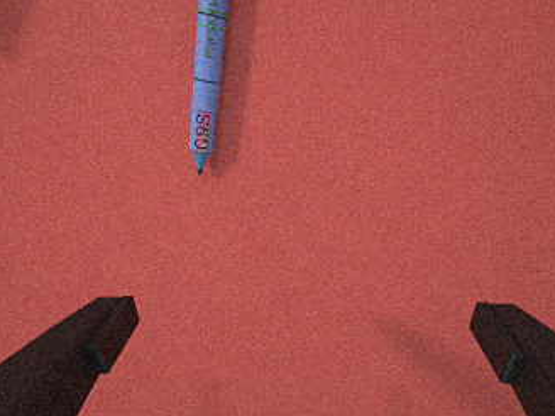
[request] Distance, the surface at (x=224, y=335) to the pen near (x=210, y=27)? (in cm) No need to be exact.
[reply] 13
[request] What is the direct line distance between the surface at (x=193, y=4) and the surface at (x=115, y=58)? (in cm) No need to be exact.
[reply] 3
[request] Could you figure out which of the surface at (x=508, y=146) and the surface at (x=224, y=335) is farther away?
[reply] surface at (x=224, y=335)
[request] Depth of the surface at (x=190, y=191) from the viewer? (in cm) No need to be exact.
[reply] 14
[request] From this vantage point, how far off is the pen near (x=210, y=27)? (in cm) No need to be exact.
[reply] 11
